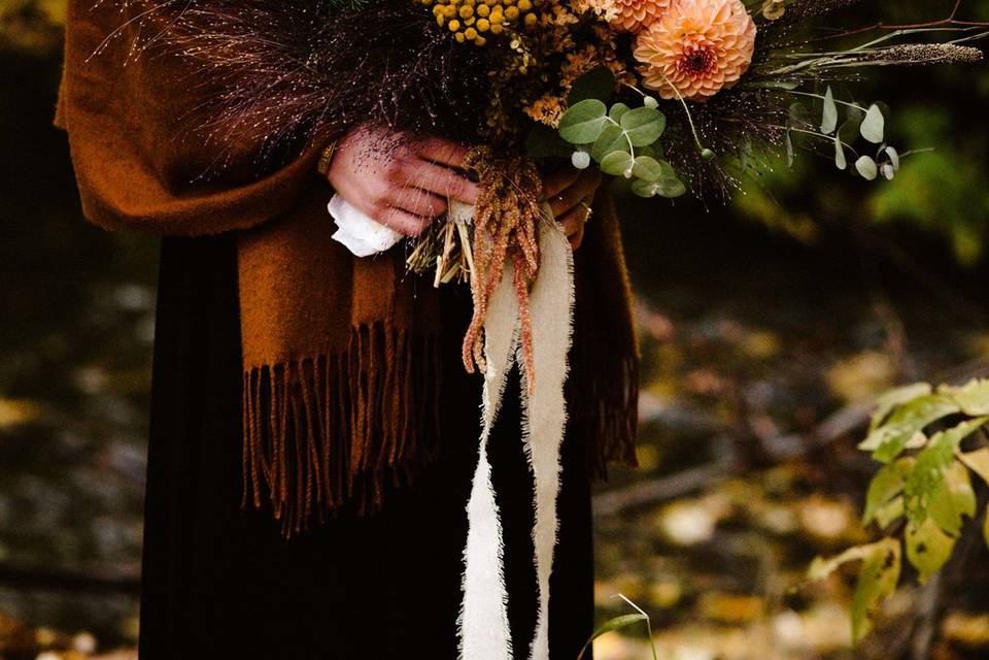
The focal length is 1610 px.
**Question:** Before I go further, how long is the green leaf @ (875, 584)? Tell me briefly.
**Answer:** The longest visible dimension of the green leaf @ (875, 584) is 0.10 m.

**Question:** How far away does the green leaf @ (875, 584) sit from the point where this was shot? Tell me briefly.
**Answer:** The distance from the camera to the green leaf @ (875, 584) is 1.48 m.

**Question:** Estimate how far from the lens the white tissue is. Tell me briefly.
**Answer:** The estimated depth of the white tissue from the camera is 1.21 m.

